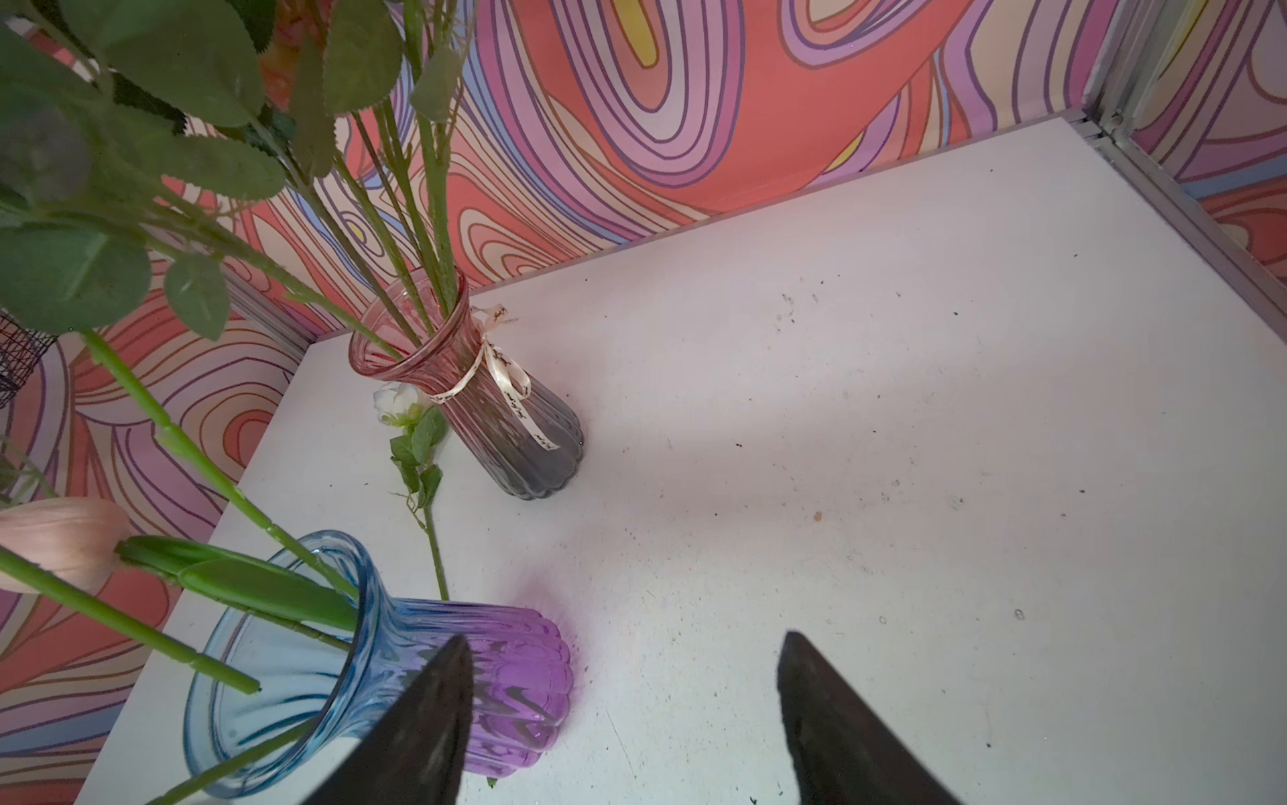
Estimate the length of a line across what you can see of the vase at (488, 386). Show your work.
Real size: about 19.5 cm
Edges: (411, 325), (580, 460)
Size in the image = sqrt((580 - 411)^2 + (460 - 325)^2) = 216 px
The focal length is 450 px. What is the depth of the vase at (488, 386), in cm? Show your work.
Distance = focal length * real size / size in the image = 450 * 19.5 / 216 = 40.6 cm
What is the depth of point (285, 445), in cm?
68.8
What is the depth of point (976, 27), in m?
0.450
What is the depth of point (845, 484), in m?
0.362
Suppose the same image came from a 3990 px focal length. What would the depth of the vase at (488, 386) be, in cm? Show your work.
Distance = focal length * real size / size in the image = 3990 * 19.5 / 216 = 360.2 cm
